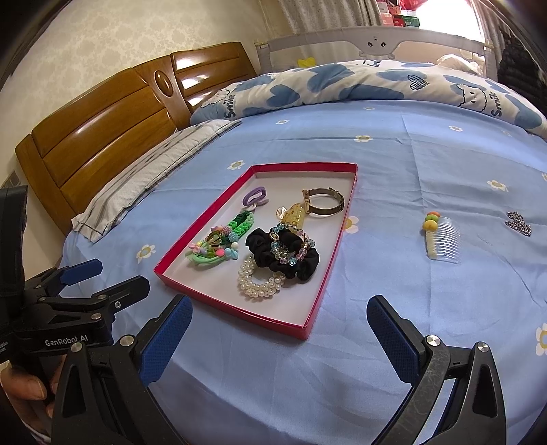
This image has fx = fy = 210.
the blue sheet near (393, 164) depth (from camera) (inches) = 13
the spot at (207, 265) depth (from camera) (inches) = 11
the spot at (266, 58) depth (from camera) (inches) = 52
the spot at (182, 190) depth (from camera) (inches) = 19
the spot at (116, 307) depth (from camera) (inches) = 4
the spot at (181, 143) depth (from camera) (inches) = 27
